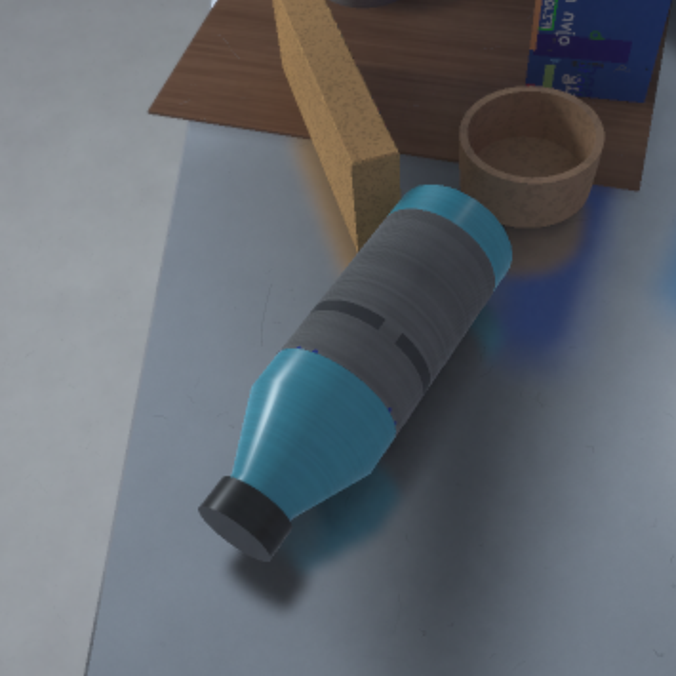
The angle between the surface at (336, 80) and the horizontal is 0°.
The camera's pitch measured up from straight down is 36°.
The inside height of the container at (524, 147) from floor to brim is 2.6 cm.
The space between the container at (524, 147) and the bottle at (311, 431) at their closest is 3.6 cm.
